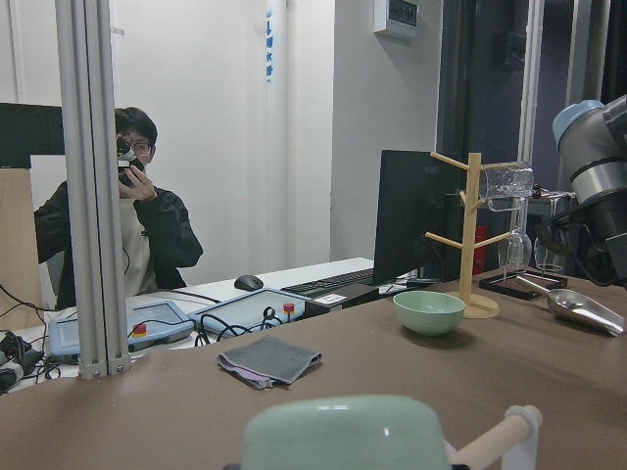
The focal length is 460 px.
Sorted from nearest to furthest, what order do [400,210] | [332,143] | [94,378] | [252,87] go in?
[94,378] < [400,210] < [332,143] < [252,87]

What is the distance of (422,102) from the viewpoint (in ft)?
9.572

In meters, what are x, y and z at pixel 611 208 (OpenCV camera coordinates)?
(0.367, -0.036, 0.560)

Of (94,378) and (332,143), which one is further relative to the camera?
(332,143)

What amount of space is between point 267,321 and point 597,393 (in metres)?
0.639

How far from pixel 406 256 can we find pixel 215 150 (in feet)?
6.183

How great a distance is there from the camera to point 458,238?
3.989 feet

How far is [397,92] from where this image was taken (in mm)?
2758

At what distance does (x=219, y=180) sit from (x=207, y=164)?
126 mm

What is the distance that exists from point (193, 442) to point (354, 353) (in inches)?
12.72

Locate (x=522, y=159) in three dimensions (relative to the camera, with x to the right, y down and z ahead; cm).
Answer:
(61.1, -23.0, 133.5)

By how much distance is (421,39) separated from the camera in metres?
2.828

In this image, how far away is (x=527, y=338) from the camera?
2.787ft

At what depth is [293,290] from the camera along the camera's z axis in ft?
4.597

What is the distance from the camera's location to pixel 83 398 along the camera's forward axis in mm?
615

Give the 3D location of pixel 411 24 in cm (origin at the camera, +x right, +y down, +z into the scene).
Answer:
(57.5, -124.9, 267.3)

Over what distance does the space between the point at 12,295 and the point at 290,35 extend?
2.091 meters

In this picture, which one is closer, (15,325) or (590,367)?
(590,367)

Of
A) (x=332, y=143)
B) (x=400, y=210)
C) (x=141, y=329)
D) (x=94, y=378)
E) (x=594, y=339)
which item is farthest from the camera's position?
(x=332, y=143)

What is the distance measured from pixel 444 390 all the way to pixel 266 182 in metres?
2.230

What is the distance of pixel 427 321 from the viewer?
81.9 centimetres

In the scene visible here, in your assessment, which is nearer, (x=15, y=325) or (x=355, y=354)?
(x=355, y=354)

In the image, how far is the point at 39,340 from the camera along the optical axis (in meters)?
1.049
